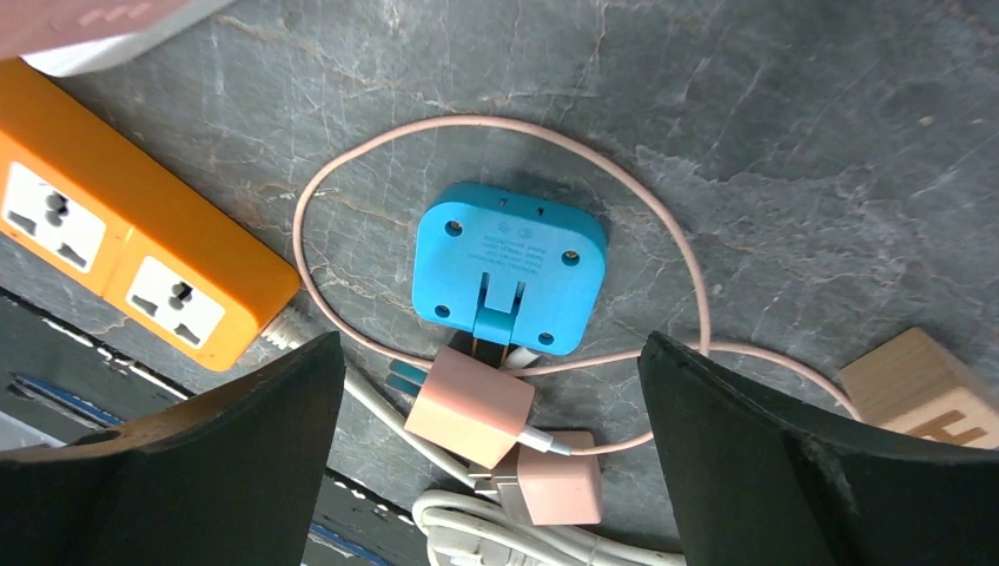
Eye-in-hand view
Operator: If you compare how far the yellow plug at (101, 212) and the blue plug at (511, 248) are from the gripper's fingertips, which one is closer?
[A] the yellow plug [B] the blue plug
Robot: B
Operator: Down or up in the picture: which way must the yellow plug at (101, 212) go to end up at the pink cube-shaped adapter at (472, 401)?
[A] up [B] down
Robot: B
Operator: Does the yellow plug at (101, 212) appear to the left or to the right of the pink cube-shaped adapter in the frame?
[A] right [B] left
Robot: B
